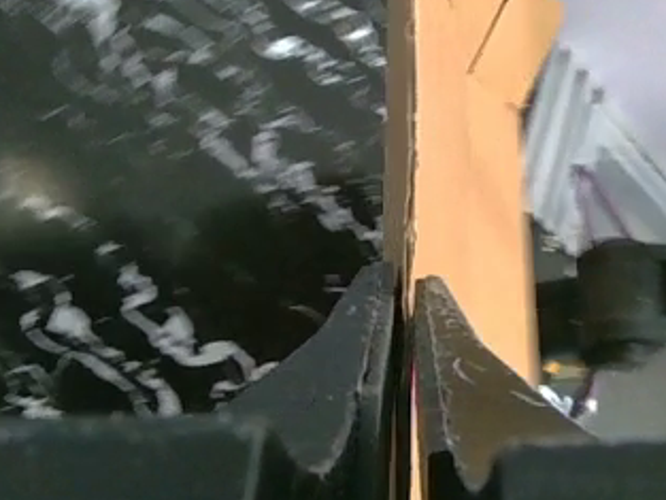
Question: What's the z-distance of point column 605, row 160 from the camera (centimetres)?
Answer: 81.4 cm

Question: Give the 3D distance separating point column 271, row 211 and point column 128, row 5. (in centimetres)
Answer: 15.6 cm

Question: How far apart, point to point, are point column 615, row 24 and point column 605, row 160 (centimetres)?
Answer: 13.7 cm

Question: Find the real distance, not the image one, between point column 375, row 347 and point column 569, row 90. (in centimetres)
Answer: 75.6 cm

